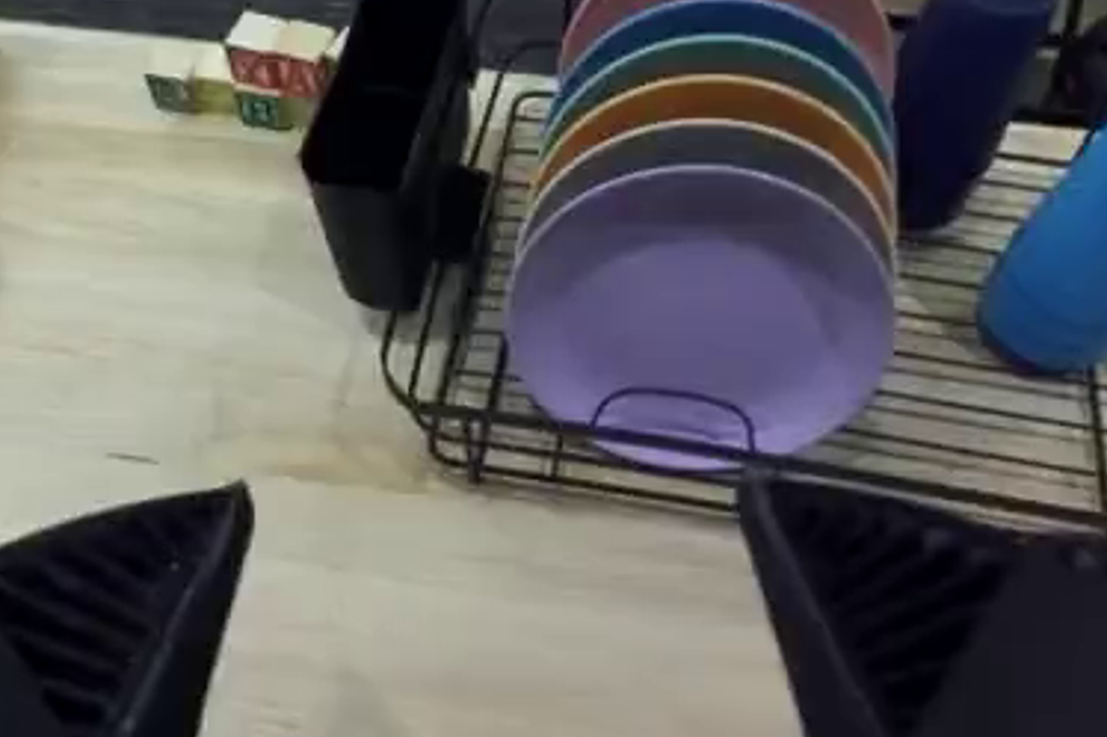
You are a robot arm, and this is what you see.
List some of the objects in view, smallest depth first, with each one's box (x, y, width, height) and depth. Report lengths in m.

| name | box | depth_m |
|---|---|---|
| orange plate | [533, 74, 364, 157] | 0.461 |
| purple plate | [506, 166, 388, 287] | 0.501 |
| wooden letter block | [278, 21, 56, 80] | 0.641 |
| wooden letter block | [225, 12, 59, 80] | 0.641 |
| wooden letter block | [189, 41, 51, 74] | 0.670 |
| wooden letter block | [237, 83, 53, 47] | 0.676 |
| wooden letter block | [145, 41, 50, 71] | 0.678 |

